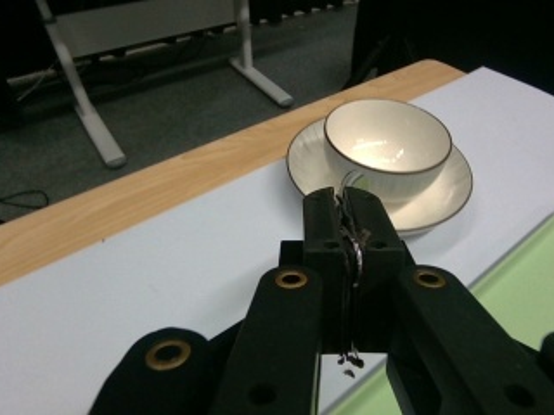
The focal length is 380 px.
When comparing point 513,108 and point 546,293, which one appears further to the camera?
point 513,108

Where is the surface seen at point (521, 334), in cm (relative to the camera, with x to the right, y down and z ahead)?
(18.3, 9.5, 26.7)

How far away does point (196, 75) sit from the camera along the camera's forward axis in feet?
6.279

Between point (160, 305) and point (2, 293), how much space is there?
124 mm

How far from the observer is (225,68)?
1.966 m

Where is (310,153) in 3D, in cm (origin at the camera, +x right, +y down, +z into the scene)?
(3.7, -5.8, 40.0)

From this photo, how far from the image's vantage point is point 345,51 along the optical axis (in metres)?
2.125

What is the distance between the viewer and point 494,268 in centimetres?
31.2

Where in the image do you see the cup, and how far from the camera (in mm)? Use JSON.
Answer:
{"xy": [386, 142], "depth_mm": 374}

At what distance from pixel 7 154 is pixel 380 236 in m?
1.738

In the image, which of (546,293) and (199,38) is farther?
(199,38)

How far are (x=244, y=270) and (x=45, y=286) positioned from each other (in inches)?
6.17

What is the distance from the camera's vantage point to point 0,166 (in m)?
1.426

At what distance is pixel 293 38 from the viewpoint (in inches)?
87.96

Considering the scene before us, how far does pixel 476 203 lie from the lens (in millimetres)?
368

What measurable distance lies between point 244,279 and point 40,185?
1314 mm

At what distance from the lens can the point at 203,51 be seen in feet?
6.890

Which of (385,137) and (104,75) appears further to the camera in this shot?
(104,75)
